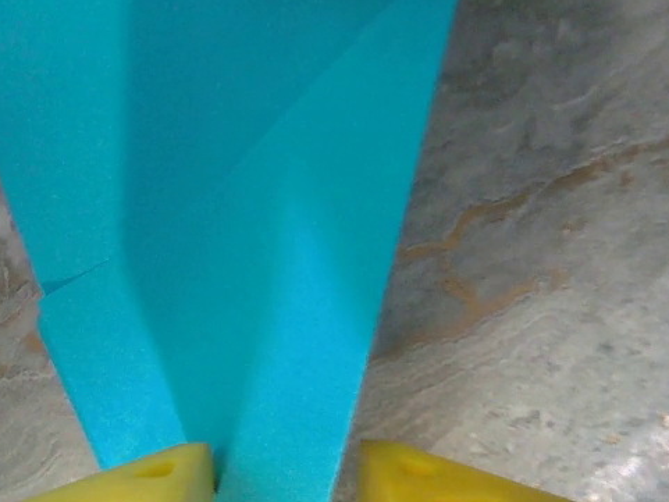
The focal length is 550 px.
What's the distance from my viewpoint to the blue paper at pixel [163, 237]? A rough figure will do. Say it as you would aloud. ten centimetres
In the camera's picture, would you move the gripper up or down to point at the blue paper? up
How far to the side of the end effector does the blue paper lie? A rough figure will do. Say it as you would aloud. two centimetres left
